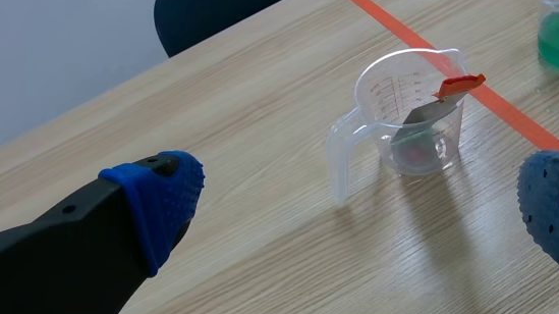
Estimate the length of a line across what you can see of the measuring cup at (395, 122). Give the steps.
True size ≈ 10.9 cm
Edges: (376, 61), (413, 174)
Size in pixels = √((413 − 376)² + (174 − 61)²) = 119 px
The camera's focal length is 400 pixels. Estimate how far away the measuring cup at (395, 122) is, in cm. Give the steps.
Depth = focal length × true size / size in pixels = 400 × 10.9 / 119 = 36.6 cm
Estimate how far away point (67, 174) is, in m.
0.508
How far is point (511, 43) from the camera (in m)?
0.448
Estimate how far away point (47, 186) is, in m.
0.504
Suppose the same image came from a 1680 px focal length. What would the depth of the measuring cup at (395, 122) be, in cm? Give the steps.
Depth = focal length × true size / size in pixels = 1680 × 10.9 / 119 = 153.9 cm
